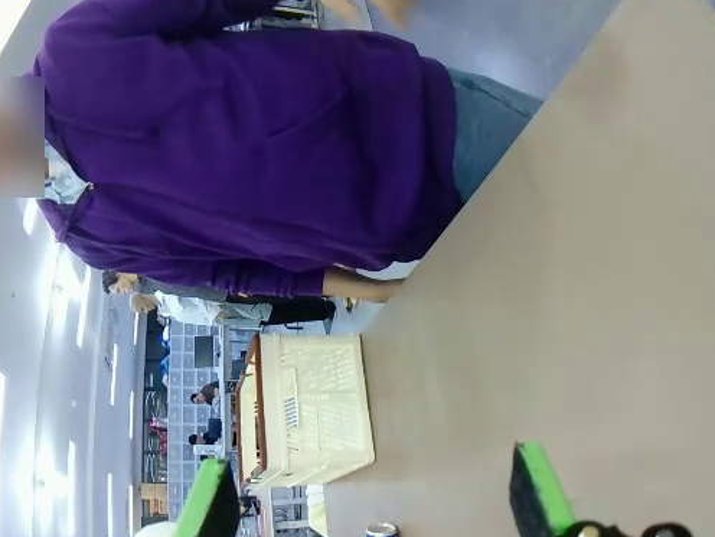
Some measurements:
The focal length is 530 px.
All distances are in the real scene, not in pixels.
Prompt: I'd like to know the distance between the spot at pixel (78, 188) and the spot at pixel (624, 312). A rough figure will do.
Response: I get 25 inches.

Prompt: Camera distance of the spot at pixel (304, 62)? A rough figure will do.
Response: Close to 25 inches.

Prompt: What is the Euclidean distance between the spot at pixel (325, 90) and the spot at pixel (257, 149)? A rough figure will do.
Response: Looks like 4 inches.

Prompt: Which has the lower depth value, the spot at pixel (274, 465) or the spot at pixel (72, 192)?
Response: The spot at pixel (72, 192).

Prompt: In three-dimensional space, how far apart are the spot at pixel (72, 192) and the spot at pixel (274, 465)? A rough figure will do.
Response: I'd say 20 inches.

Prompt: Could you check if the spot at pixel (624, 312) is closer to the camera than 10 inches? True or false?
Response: false

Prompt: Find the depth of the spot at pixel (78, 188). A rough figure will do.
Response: About 24 inches from the camera.

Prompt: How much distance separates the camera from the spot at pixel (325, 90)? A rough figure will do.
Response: Depth: 25 inches.

